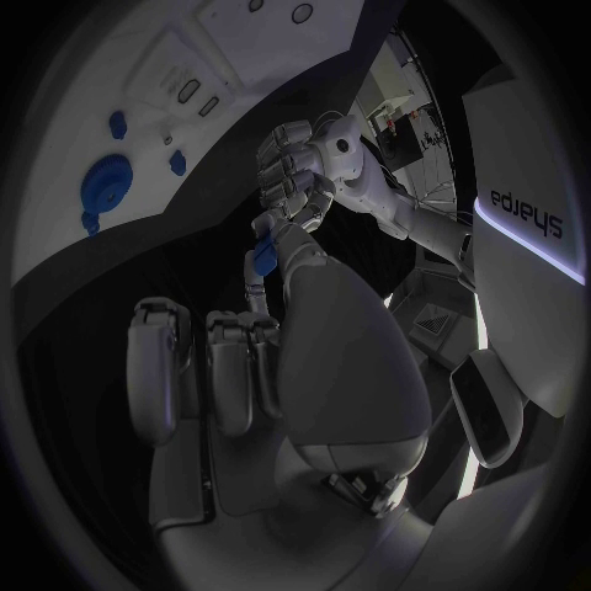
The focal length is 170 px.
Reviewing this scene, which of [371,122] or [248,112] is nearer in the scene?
[248,112]

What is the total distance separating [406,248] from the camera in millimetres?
1387

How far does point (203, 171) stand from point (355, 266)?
1163 millimetres

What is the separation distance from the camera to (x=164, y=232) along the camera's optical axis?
32.3 centimetres

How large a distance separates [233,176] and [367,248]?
1.150m

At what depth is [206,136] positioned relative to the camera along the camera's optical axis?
17.0 cm

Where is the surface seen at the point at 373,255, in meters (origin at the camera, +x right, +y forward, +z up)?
(0.683, 1.263, 0.257)

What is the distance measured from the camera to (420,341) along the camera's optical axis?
7.427 ft

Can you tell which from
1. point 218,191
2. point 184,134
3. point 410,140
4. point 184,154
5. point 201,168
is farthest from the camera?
point 410,140

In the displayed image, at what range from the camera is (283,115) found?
0.796 feet

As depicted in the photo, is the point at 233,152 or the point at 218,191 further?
the point at 218,191

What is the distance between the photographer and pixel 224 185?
1.228 feet

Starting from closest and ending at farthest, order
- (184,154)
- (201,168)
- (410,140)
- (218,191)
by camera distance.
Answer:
(184,154)
(201,168)
(218,191)
(410,140)

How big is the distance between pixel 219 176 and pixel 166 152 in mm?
190

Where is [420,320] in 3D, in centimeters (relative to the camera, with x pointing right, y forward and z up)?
(237.9, 250.4, -38.6)

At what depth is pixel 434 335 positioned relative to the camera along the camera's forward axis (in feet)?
7.163

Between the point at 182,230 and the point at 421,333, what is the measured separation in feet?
10.913

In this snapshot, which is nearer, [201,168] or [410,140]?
[201,168]

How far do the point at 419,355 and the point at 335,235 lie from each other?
2.393 metres

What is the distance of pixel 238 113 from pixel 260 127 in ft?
0.274

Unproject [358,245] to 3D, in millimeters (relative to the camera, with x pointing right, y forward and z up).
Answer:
(523, 1199, 300)

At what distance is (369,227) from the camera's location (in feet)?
3.971

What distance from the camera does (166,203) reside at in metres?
0.234
